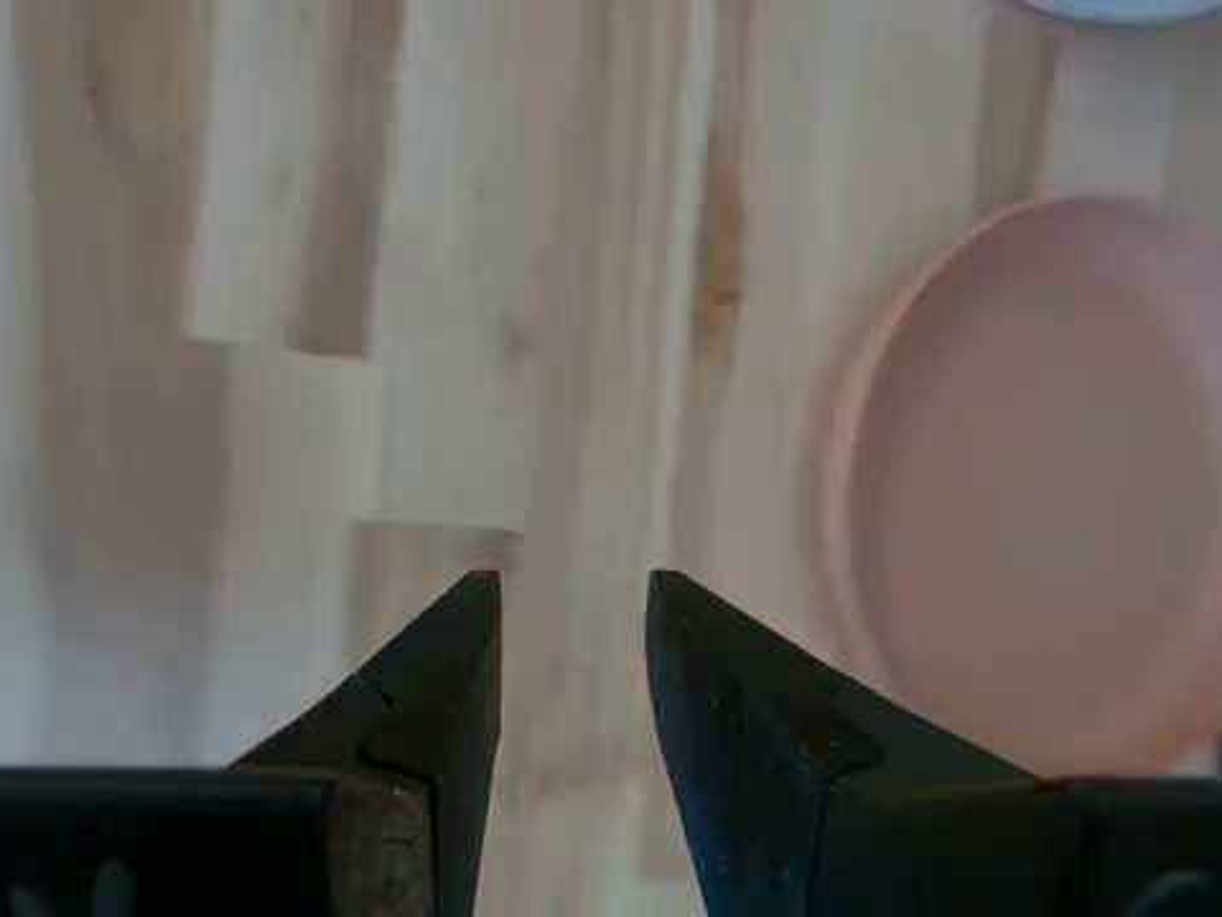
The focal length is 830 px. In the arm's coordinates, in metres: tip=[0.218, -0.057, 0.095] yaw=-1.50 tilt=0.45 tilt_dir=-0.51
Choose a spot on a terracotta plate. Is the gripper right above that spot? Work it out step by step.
Terracotta plate: pixel (1078, 485)
Spot straight below the gripper: (442, 548)
Offset right in the image ≈ 0.218 m
Offset up in the image ≈ 0.016 m
Image right, in the arm's axes = (cos(yaw), sin(yaw)) = (cos(-1.50), sin(-1.50)) = (0.071, -0.997)
Image up, in the arm's axes = (-sin(yaw), cos(yaw)) = (0.997, 0.071)
Move = offset right × image right + offset up × image up = 0.218 × (0.071, -0.997) + 0.016 × (0.997, 0.071) = (0.031, -0.216) m
Goal = tip + move = (0.218, -0.057) + (0.031, -0.216) = (0.249, -0.273) m
Distance to move = √(0.031² + (-0.216)²) = 0.218 m
Lined up (within 0.02 m)? 0.218 ≥ 0.02, so no
